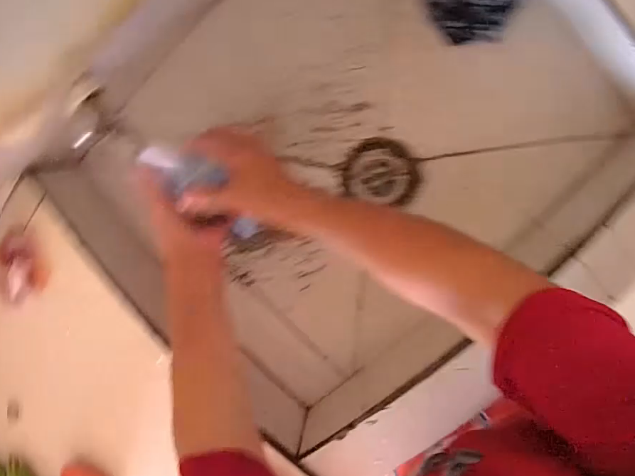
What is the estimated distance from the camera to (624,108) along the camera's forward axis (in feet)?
1.57

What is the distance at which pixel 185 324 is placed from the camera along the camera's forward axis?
39.4 centimetres

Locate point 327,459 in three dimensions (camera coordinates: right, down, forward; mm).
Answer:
(9, 303, 543)

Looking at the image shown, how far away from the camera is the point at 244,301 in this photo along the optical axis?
639 mm

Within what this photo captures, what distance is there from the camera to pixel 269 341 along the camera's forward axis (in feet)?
2.13

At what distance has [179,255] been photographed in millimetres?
424

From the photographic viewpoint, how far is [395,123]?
571mm

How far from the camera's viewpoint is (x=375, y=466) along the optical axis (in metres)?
0.54

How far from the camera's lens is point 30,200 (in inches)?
20.04

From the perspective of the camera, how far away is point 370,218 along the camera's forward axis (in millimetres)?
363

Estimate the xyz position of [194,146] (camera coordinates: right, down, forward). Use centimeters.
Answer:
(-13.1, -9.6, 44.1)
